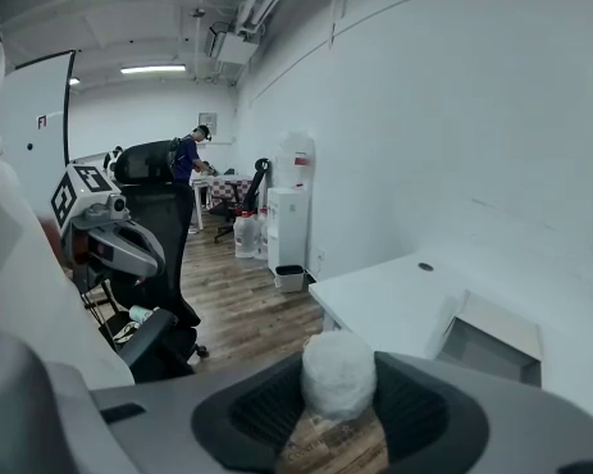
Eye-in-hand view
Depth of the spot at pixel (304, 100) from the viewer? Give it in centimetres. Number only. 160
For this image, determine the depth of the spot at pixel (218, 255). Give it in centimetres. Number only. 226
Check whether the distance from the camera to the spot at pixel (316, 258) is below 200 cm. yes
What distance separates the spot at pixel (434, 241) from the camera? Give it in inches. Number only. 28
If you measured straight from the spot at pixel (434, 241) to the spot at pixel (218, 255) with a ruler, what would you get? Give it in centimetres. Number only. 218
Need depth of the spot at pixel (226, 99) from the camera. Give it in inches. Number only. 163
